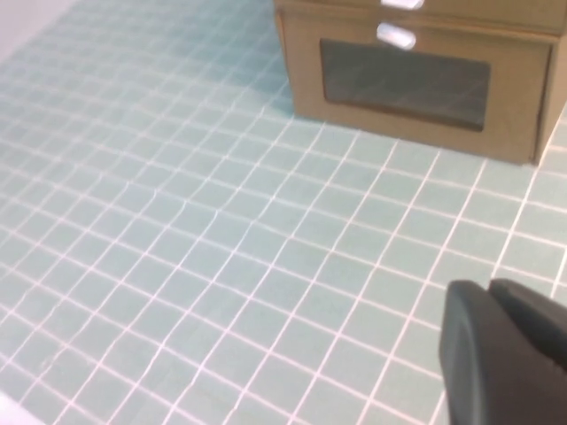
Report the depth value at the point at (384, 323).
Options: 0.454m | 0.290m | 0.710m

0.454m

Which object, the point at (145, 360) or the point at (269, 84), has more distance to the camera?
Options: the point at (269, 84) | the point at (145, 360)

the point at (269, 84)

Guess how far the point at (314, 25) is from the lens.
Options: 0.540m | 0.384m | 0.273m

0.540m

